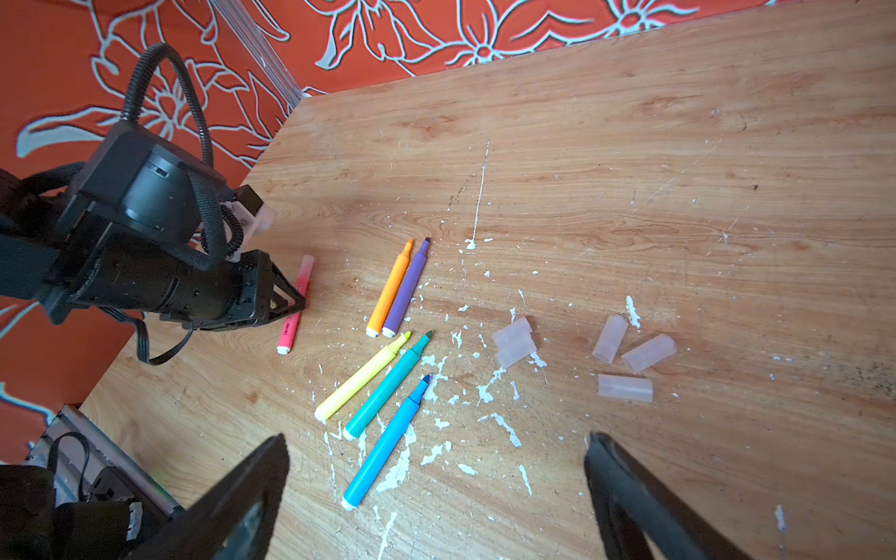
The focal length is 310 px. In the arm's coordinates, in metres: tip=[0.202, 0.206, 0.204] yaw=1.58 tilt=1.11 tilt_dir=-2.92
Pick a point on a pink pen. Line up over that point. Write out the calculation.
Pink pen: at (290, 325)
Spot straight below the gripper: (535, 485)
Gap right in the image ≈ -0.275 m
Gap up in the image ≈ 0.162 m
Image right, in the arm's axes = (cos(yaw), sin(yaw)) = (cos(1.58), sin(1.58)) = (-0.009, 1.000)
Image up, in the arm's axes = (-sin(yaw), cos(yaw)) = (-1.000, -0.009)
Move = gap right · image right + gap up · image up = -0.275 · (-0.009, 1.000) + 0.162 · (-1.000, -0.009) = (-0.160, -0.276) m
Goal = tip + move = (0.202, 0.206) + (-0.160, -0.276) = (0.042, -0.070) m
Length of the move = √((-0.160)² + (-0.276)²) = 0.319 m
Already lined up (within 0.02 m)? 0.319 ≥ 0.02, so no
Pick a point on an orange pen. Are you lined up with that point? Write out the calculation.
Orange pen: at (399, 267)
Spot straight below the gripper: (535, 485)
Gap right in the image ≈ -0.125 m
Gap up in the image ≈ 0.210 m
Image right, in the arm's axes = (cos(yaw), sin(yaw)) = (cos(1.58), sin(1.58)) = (-0.009, 1.000)
Image up, in the arm's axes = (-sin(yaw), cos(yaw)) = (-1.000, -0.009)
Move = gap right · image right + gap up · image up = -0.125 · (-0.009, 1.000) + 0.210 · (-1.000, -0.009) = (-0.209, -0.127) m
Goal = tip + move = (0.202, 0.206) + (-0.209, -0.127) = (-0.007, 0.079) m
Length of the move = √((-0.209)² + (-0.127)²) = 0.245 m
Lined up (within 0.02 m)? 0.245 ≥ 0.02, so no
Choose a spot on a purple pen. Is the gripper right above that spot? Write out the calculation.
Purple pen: at (402, 298)
Spot straight below the gripper: (535, 485)
Gap right in the image ≈ -0.118 m
Gap up in the image ≈ 0.169 m
Image right, in the arm's axes = (cos(yaw), sin(yaw)) = (cos(1.58), sin(1.58)) = (-0.009, 1.000)
Image up, in the arm's axes = (-sin(yaw), cos(yaw)) = (-1.000, -0.009)
Move = gap right · image right + gap up · image up = -0.118 · (-0.009, 1.000) + 0.169 · (-1.000, -0.009) = (-0.168, -0.120) m
Goal = tip + move = (0.202, 0.206) + (-0.168, -0.120) = (0.034, 0.086) m
Length of the move = √((-0.168)² + (-0.120)²) = 0.206 m
Lined up (within 0.02 m)? 0.206 ≥ 0.02, so no
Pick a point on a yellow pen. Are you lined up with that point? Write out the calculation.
Yellow pen: at (350, 388)
Spot straight below the gripper: (535, 485)
Gap right in the image ≈ -0.172 m
Gap up in the image ≈ 0.080 m
Image right, in the arm's axes = (cos(yaw), sin(yaw)) = (cos(1.58), sin(1.58)) = (-0.009, 1.000)
Image up, in the arm's axes = (-sin(yaw), cos(yaw)) = (-1.000, -0.009)
Move = gap right · image right + gap up · image up = -0.172 · (-0.009, 1.000) + 0.080 · (-1.000, -0.009) = (-0.078, -0.173) m
Goal = tip + move = (0.202, 0.206) + (-0.078, -0.173) = (0.124, 0.033) m
Length of the move = √((-0.078)² + (-0.173)²) = 0.190 m
Lined up (within 0.02 m)? 0.190 ≥ 0.02, so no
